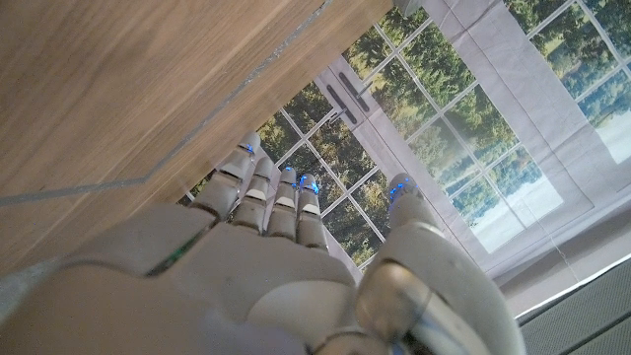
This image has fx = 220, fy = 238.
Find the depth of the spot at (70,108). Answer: 206 millimeters.
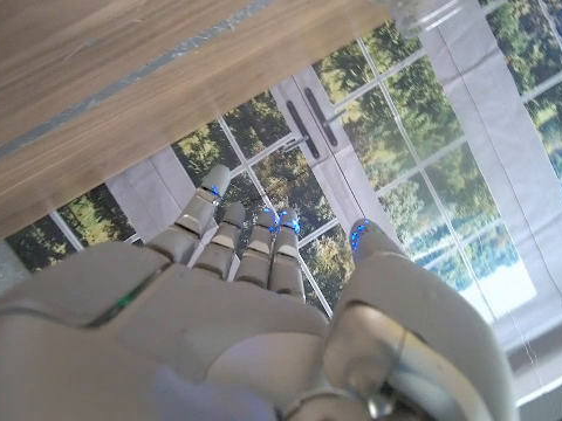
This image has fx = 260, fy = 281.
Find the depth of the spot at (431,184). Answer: 570 millimeters.
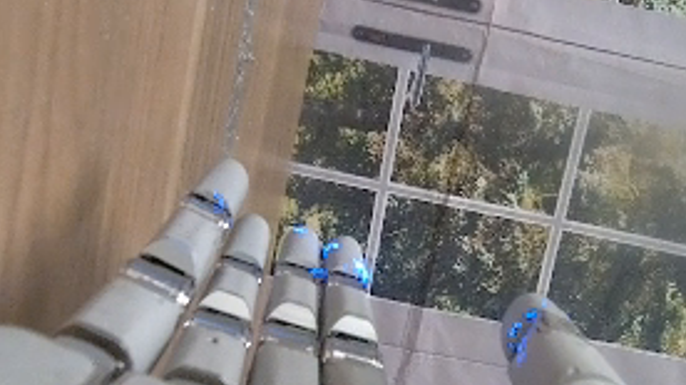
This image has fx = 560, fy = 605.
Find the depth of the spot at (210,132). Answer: 320 millimeters.
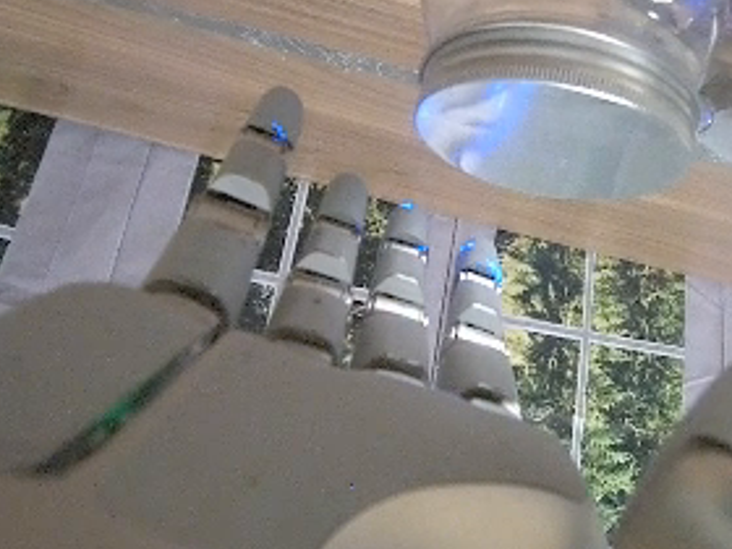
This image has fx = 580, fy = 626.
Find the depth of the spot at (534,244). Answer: 628 millimeters.
